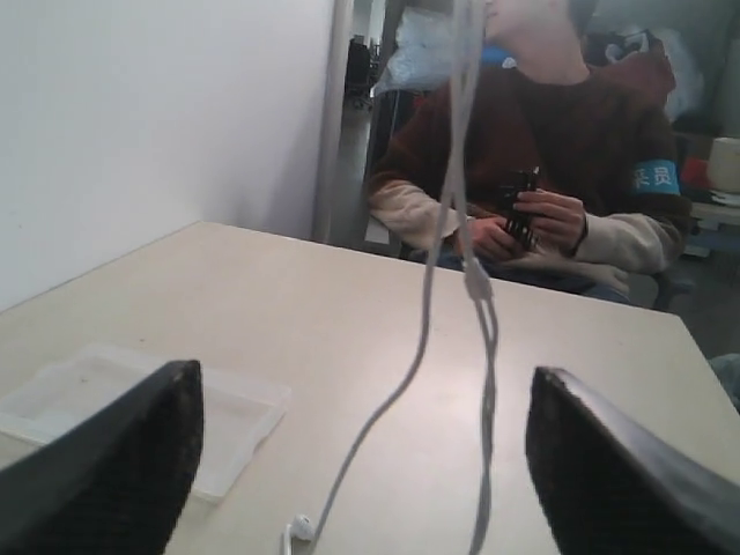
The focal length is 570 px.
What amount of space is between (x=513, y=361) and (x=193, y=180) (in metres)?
0.521

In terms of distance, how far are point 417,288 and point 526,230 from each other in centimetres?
31.6

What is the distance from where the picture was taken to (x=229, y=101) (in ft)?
2.894

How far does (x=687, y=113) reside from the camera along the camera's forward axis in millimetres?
3632

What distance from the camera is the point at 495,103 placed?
3.685 ft

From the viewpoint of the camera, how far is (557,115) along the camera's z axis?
109.6cm

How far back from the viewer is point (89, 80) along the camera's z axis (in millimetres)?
596

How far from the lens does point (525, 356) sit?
58.8 centimetres

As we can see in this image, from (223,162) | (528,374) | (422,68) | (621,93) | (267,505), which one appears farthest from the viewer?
(422,68)

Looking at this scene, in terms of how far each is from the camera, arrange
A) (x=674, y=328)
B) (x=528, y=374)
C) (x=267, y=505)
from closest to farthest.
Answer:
(x=267, y=505) → (x=528, y=374) → (x=674, y=328)

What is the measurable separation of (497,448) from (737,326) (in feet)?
8.258

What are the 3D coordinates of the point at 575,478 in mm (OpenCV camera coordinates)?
(35, 38, 98)

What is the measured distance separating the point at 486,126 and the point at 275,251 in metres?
0.554

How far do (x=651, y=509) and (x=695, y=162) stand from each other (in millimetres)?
1964

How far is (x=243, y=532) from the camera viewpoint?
34.1cm

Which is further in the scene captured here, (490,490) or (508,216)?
(508,216)

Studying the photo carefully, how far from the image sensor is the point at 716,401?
0.552m

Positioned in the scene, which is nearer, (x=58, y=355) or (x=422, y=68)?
(x=58, y=355)

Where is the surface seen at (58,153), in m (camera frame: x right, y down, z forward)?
(-0.310, -0.099, 0.575)

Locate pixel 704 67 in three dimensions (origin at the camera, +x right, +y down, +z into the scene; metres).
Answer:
(2.107, -1.154, 3.600)

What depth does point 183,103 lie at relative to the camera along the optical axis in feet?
2.517

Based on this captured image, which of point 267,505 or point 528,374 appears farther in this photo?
point 528,374

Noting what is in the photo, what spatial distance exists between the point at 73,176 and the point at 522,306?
0.532 meters
